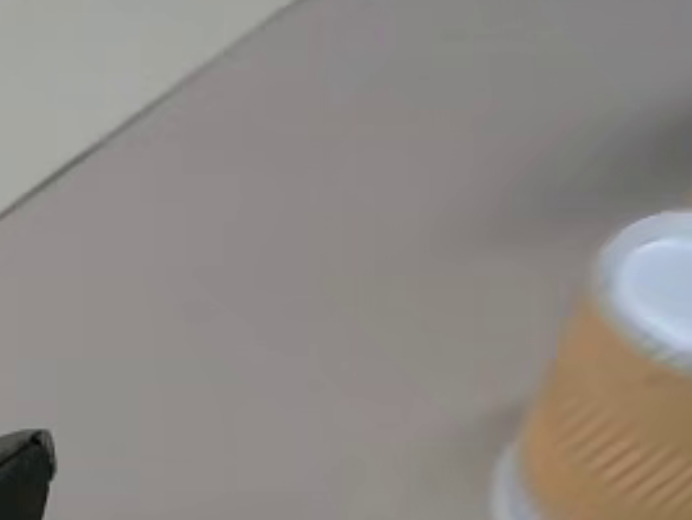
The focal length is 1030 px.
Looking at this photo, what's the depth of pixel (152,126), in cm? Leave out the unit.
41.0

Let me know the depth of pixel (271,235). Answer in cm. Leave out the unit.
36.2

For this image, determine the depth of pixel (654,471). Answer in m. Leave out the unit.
0.234

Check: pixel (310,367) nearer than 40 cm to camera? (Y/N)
Y.

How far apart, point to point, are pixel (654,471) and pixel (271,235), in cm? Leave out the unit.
17.0

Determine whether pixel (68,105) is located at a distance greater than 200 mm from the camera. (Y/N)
Y.

